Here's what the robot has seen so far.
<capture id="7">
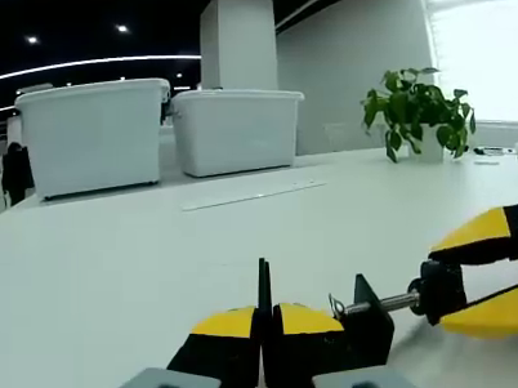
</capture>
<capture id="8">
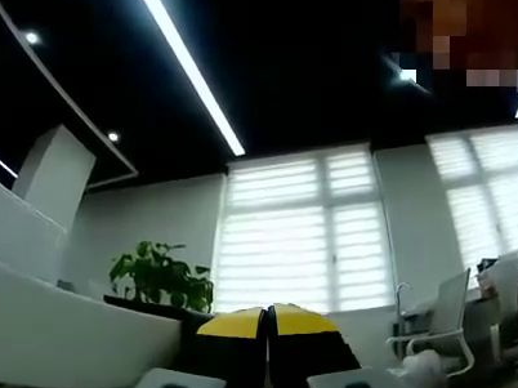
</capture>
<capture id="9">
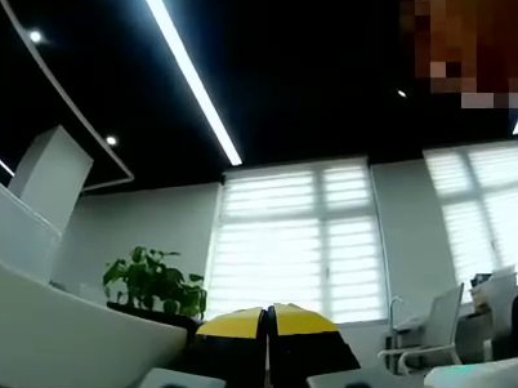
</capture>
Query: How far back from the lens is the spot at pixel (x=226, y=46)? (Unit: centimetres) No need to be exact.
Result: 216 cm.
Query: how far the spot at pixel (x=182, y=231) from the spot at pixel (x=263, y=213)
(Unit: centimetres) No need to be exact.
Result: 96 cm.
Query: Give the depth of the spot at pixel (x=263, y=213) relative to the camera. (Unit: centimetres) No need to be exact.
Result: 295 cm.
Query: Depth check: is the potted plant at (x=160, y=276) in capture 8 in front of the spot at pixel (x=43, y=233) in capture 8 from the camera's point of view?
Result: No.
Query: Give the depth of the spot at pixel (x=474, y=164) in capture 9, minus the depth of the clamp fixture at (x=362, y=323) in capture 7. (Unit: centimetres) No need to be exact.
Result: 231 cm.
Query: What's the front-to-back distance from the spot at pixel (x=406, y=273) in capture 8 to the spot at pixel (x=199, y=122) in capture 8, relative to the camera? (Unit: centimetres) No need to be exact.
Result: 92 cm.
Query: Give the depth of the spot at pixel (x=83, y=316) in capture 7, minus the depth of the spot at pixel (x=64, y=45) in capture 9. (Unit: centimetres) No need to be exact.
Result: -177 cm.
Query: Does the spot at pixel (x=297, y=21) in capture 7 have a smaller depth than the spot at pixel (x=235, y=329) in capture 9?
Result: No.
